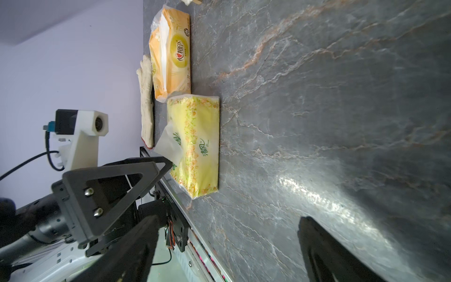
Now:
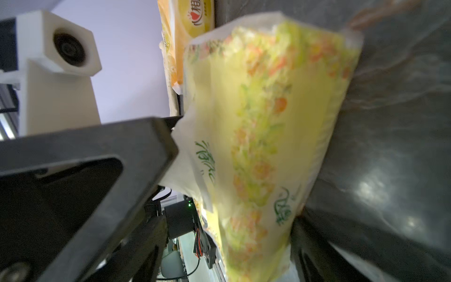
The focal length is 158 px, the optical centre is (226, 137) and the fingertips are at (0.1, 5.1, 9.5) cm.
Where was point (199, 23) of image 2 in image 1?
[181, 59]
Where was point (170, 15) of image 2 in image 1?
[162, 54]
